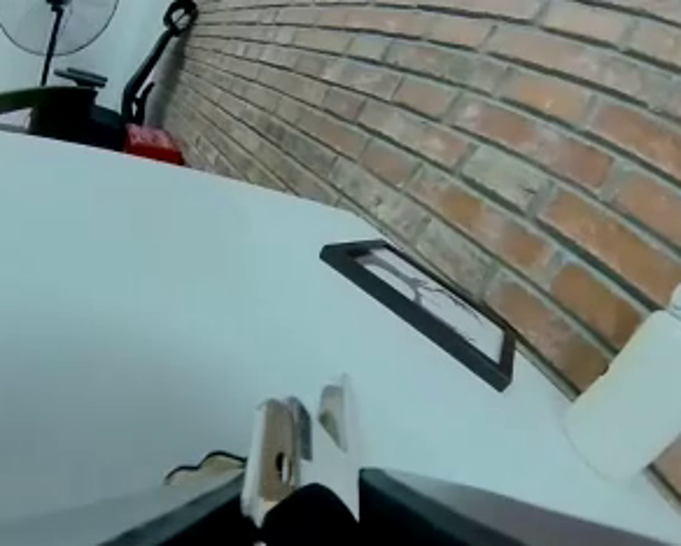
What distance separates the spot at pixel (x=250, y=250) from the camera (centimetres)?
28.0 centimetres
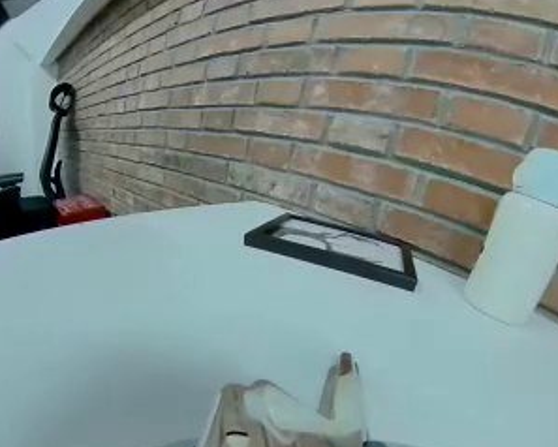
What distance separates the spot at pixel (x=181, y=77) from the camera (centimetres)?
75.1 centimetres
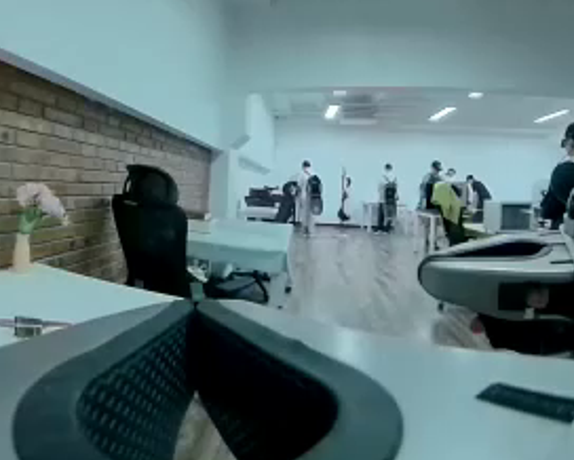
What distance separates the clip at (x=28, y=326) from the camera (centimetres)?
51.2 centimetres
